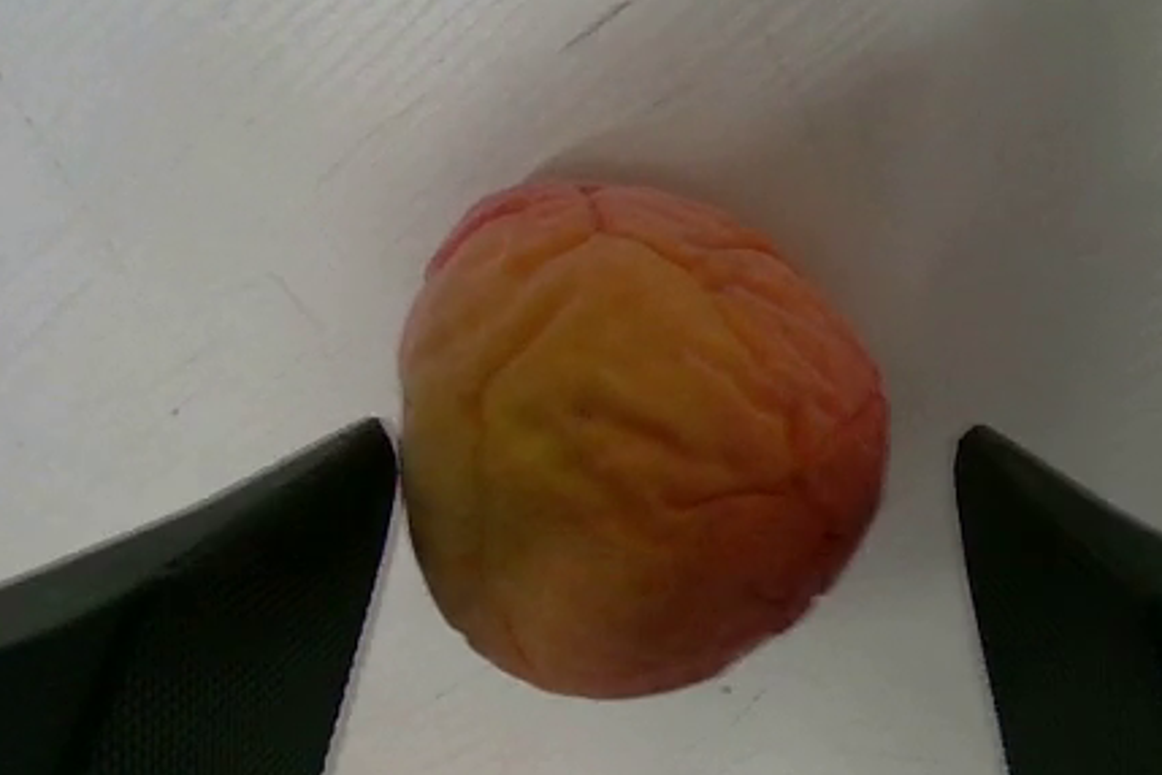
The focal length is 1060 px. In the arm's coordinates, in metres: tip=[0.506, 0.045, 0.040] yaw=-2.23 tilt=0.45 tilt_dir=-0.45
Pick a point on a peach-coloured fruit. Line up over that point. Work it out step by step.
Peach-coloured fruit: pixel (643, 448)
Where the gripper would land: (673, 448)
Gap right in the picture ≈ 0.001 m
Gap up in the picture ≈ 0.017 m
Picture right, in the arm's axes = (cos(yaw), sin(yaw)) = (cos(-2.23), sin(-2.23)) = (-0.612, -0.790)
Picture up, in the arm's axes = (-sin(yaw), cos(yaw)) = (0.790, -0.612)
Move = gap right · picture right + gap up · picture up = 0.001 · (-0.612, -0.790) + 0.017 · (0.790, -0.612) = (0.013, -0.011) m
Goal = tip + move = (0.506, 0.045) + (0.013, -0.011) = (0.519, 0.034) m
Distance to move = √(0.013² + (-0.011)²) = 0.017 m
Lined up before moving (within 0.02 m)? 0.017 < 0.02, so yes
